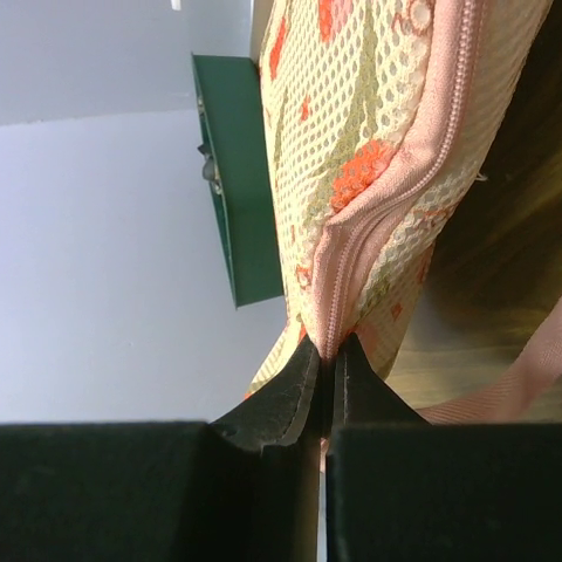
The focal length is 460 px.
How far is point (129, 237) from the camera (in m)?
0.756
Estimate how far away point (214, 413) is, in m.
0.737
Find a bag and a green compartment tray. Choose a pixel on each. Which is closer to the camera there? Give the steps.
Bag: at (388, 93), depth ~ 11.1 cm
Green compartment tray: at (228, 100), depth ~ 56.4 cm
Comparison: 11.1 < 56.4
Closer to the camera: bag
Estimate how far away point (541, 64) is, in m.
0.148
